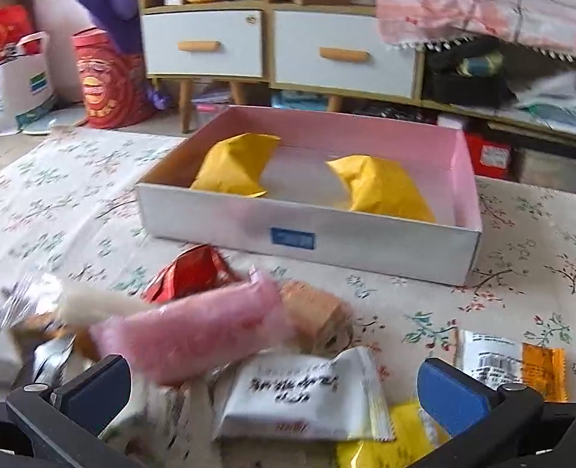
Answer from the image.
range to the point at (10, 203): 40 cm
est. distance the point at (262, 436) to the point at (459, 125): 105 cm
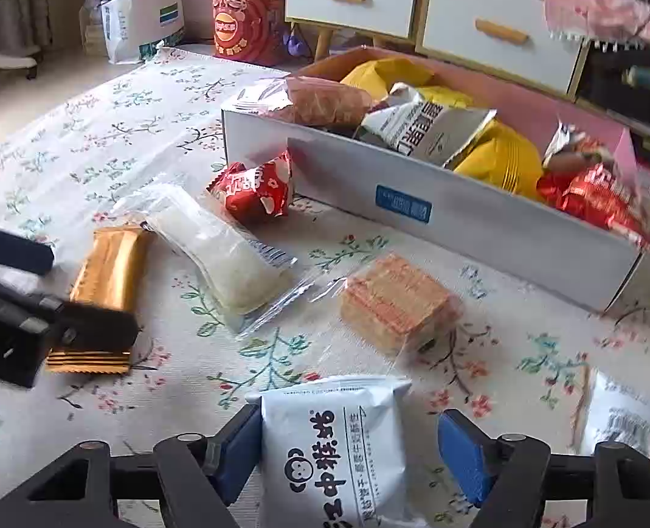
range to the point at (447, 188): 22 cm
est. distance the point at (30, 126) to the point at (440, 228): 41 cm
